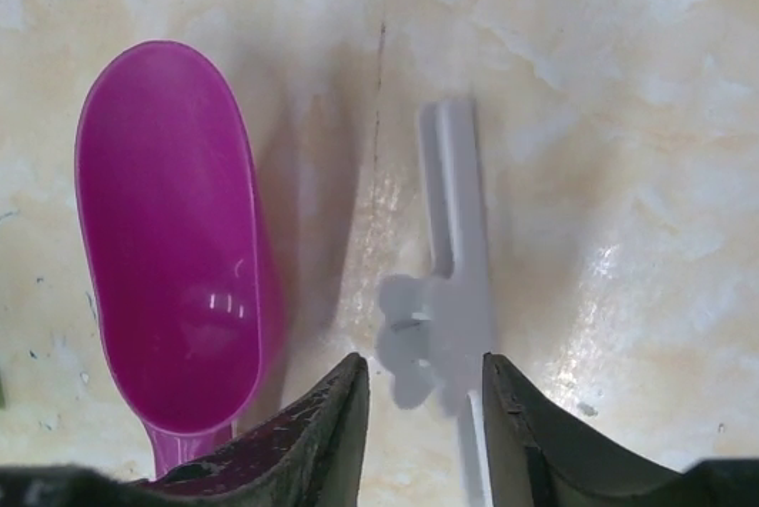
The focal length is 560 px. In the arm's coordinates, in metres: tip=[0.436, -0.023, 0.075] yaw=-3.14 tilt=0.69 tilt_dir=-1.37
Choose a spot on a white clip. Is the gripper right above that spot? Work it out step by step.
White clip: pixel (437, 334)
Going straight down, the gripper lands at: (455, 313)
Error right in the picture ≈ -0.007 m
Error up in the picture ≈ -0.009 m
Picture right, in the arm's axes = (cos(yaw), sin(yaw)) = (cos(-3.14), sin(-3.14)) = (-1.000, -0.002)
Picture up, in the arm's axes = (-sin(yaw), cos(yaw)) = (0.002, -1.000)
Move = error right * picture right + error up * picture up = -0.007 * (-1.000, -0.002) + (-0.009) * (0.002, -1.000) = (0.007, 0.009) m
Target = tip + move = (0.436, -0.023) + (0.007, 0.009) = (0.443, -0.014) m
Length of the move = sqrt(0.007^2 + 0.009^2) = 0.011 m
Lined up (within 0.02 m)? 0.011 < 0.02, so yes
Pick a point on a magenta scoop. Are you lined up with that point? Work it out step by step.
Magenta scoop: pixel (190, 306)
Going straight down, the gripper lands at: (455, 313)
Error right in the picture ≈ -0.093 m
Error up in the picture ≈ 0.003 m
Picture right, in the arm's axes = (cos(yaw), sin(yaw)) = (cos(-3.14), sin(-3.14)) = (-1.000, -0.002)
Picture up, in the arm's axes = (-sin(yaw), cos(yaw)) = (0.002, -1.000)
Move = error right * picture right + error up * picture up = -0.093 * (-1.000, -0.002) + 0.003 * (0.002, -1.000) = (0.093, -0.003) m
Target = tip + move = (0.436, -0.023) + (0.093, -0.003) = (0.529, -0.026) m
Length of the move = sqrt(0.093^2 + (-0.003)^2) = 0.093 m
Lined up (within 0.02 m)? 0.093 >= 0.02, so no
